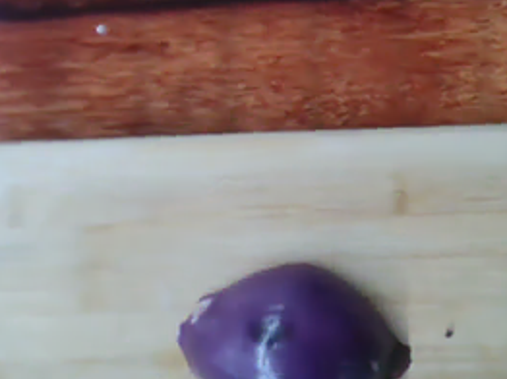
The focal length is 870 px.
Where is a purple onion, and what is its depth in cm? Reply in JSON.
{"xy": [283, 335], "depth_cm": 36.2}
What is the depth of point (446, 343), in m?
0.390
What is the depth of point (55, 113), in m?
0.407
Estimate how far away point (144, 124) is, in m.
0.407
